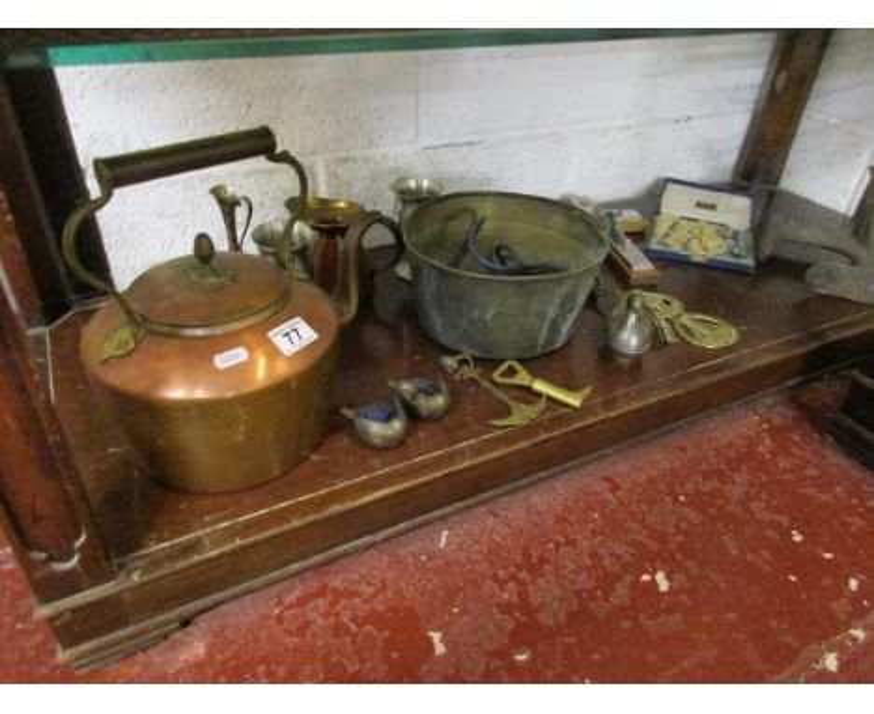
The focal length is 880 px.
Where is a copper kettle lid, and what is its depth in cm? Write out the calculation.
Location: (208, 292)
Opposite edges: (127, 298), (288, 285)
Size in the image = sqrt((288 - 127)**2 + (298 - 285)**2) = 162 px
Actual size ~ 13.3 cm
Distance from the camera = focal length * actual size / size in the image = 880 * 13.3 / 162 = 72.2 cm
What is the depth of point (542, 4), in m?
0.686
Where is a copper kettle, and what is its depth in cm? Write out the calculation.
Location: (217, 337)
Opposite edges: (191, 142), (232, 486)
Size in the image = sqrt((232 - 191)**2 + (486 - 142)**2) = 346 px
Actual size ~ 28.3 cm
Distance from the camera = focal length * actual size / size in the image = 880 * 28.3 / 346 = 72.0 cm
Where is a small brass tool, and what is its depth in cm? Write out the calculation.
Location: (538, 384)
Opposite edges: (495, 371), (583, 400)
Size in the image = sqrt((583 - 495)**2 + (400 - 371)**2) = 93 px
Actual size ~ 10.0 cm
Distance from the camera = focal length * actual size / size in the image = 880 * 10.0 / 93 = 94.6 cm
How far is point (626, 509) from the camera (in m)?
0.924
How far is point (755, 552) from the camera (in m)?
0.887
